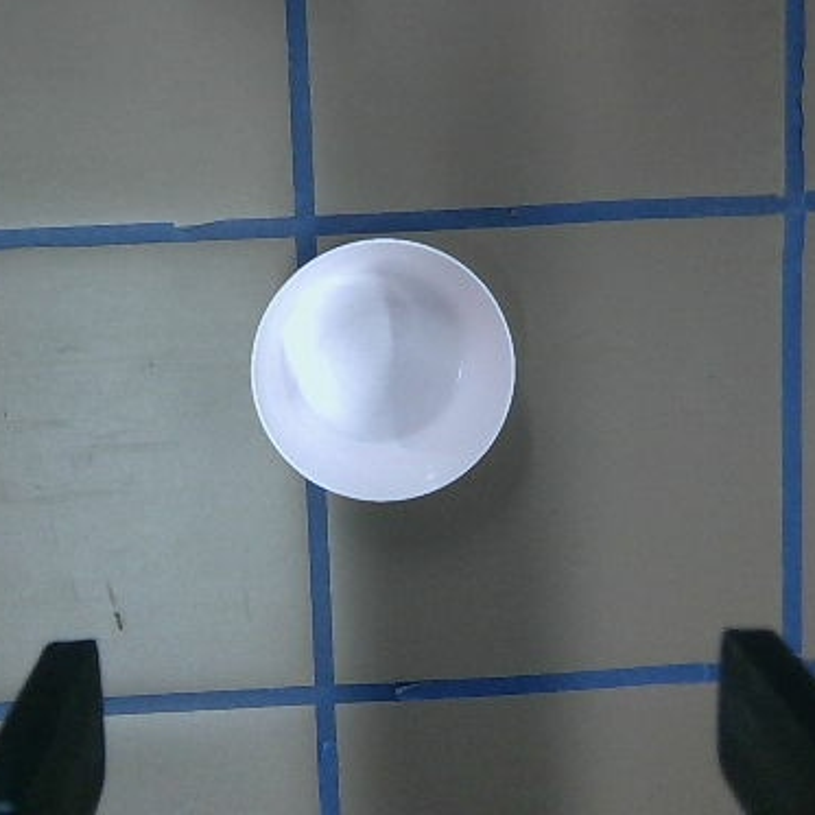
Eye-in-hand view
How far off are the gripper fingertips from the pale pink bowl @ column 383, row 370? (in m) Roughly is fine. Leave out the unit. 0.34
